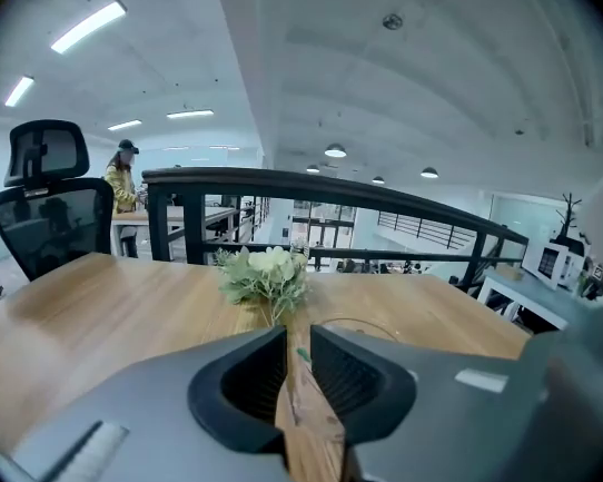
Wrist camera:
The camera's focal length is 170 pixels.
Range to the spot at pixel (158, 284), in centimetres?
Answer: 29.1 centimetres
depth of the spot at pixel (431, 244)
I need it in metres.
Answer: 5.330 metres
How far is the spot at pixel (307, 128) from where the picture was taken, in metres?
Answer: 4.882 metres
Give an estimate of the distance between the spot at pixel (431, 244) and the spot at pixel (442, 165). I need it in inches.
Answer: 121.3 inches
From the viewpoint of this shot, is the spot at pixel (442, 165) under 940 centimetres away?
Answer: yes
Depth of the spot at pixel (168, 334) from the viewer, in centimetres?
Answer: 18.1 centimetres
